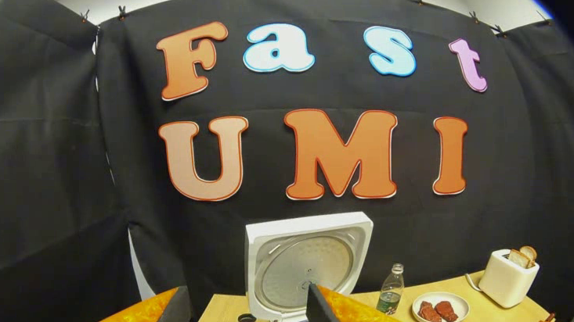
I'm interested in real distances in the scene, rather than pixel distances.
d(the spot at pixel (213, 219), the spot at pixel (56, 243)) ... 50.5 centimeters
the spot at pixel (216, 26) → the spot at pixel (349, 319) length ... 91.3 centimeters
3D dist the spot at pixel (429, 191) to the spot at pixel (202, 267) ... 87.3 centimeters
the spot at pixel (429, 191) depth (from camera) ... 75.0 centimeters
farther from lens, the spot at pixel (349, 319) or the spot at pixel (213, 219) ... The spot at pixel (213, 219)
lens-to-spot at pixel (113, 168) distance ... 74.2 centimeters
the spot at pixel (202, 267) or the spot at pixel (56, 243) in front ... The spot at pixel (56, 243)
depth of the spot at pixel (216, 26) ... 72.2 centimeters
